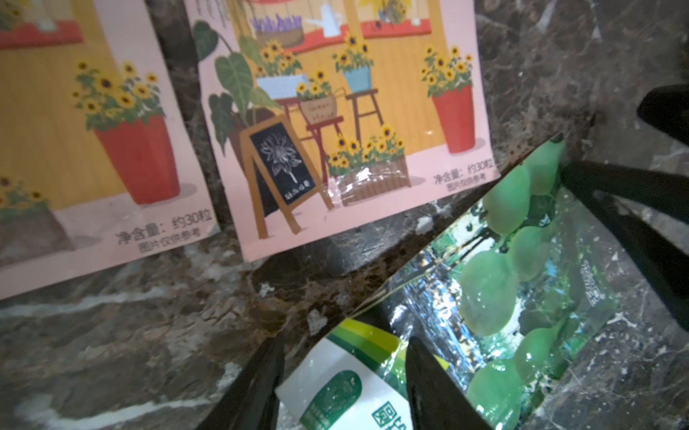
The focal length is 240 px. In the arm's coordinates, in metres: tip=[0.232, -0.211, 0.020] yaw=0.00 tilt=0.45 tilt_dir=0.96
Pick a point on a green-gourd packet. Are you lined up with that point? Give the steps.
Green-gourd packet: at (496, 283)
Going straight down, the gripper lands at: (334, 334)
Error right in the picture: about 0.078 m
Error up in the picture: about 0.017 m
Picture right, in the arm's axes = (cos(yaw), sin(yaw)) = (cos(0.00), sin(0.00)) = (1.000, 0.000)
Picture up, in the arm's axes = (-sin(yaw), cos(yaw)) = (0.000, 1.000)
Move = error right * picture right + error up * picture up = 0.078 * (1.000, 0.000) + 0.017 * (0.000, 1.000) = (0.078, 0.017) m
New position = tip + move = (0.232, -0.211) + (0.078, 0.017) = (0.310, -0.194) m
Length of the move = sqrt(0.078^2 + 0.017^2) = 0.080 m
Lined up (within 0.02 m)? 0.080 >= 0.02, so no
